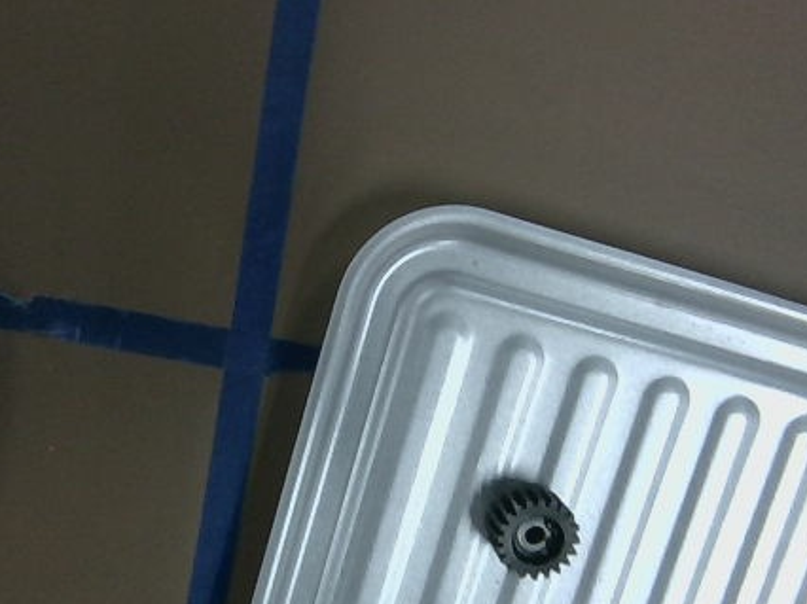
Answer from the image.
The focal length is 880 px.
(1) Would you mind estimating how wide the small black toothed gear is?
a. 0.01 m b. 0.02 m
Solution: b. 0.02 m
